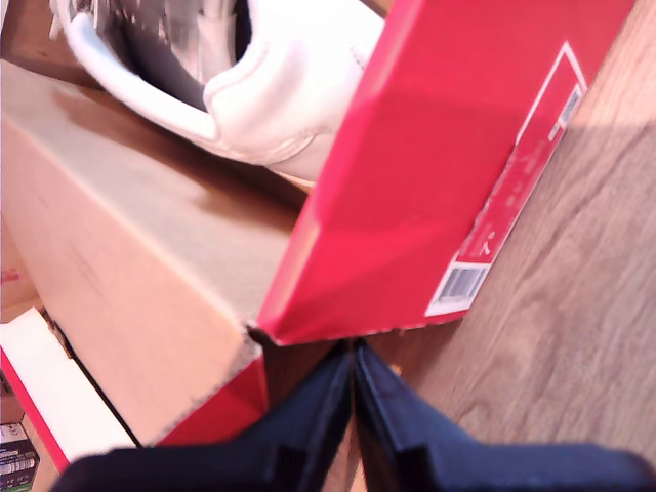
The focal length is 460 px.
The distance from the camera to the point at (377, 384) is four inches.
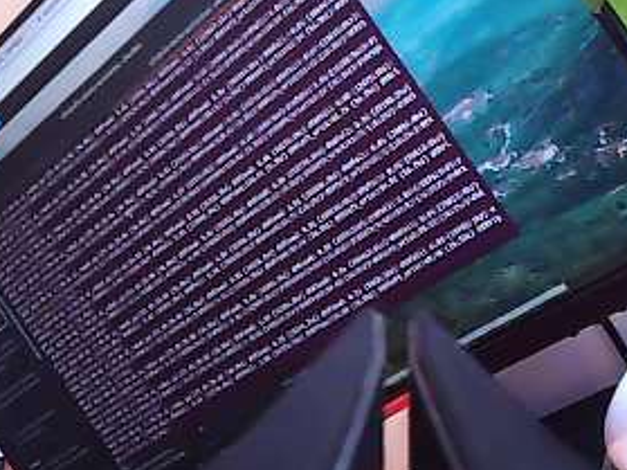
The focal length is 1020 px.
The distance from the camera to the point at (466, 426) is four inches.
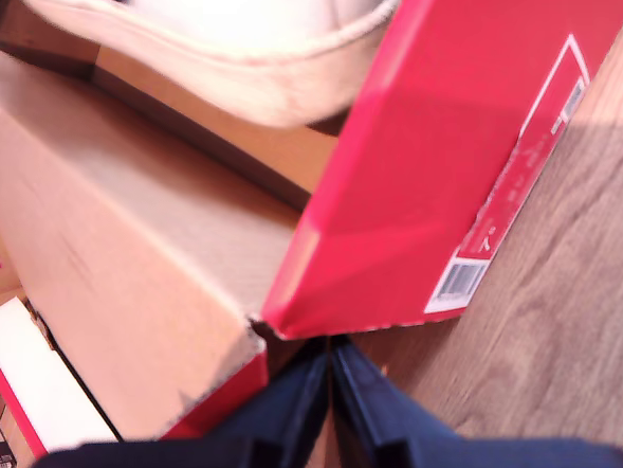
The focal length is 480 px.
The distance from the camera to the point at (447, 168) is four inches.
